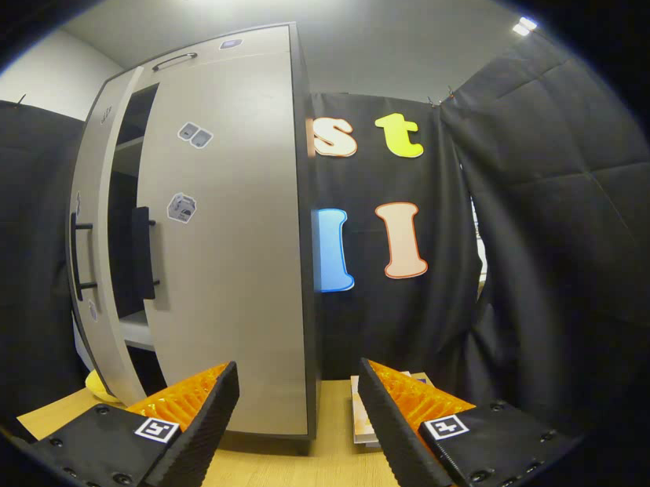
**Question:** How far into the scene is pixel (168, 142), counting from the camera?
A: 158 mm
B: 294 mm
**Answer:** B

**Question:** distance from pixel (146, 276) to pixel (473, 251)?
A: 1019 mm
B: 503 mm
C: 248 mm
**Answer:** A

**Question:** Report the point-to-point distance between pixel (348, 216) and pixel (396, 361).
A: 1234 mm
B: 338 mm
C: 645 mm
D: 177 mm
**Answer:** C

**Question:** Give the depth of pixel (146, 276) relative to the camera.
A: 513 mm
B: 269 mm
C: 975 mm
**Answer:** B

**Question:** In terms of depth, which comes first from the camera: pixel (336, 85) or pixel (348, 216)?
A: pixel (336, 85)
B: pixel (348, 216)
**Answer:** B

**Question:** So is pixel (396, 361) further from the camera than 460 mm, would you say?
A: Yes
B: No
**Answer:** A

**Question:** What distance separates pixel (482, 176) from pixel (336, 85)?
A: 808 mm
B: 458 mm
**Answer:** A

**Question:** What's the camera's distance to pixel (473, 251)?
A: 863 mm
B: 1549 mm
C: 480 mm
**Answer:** A

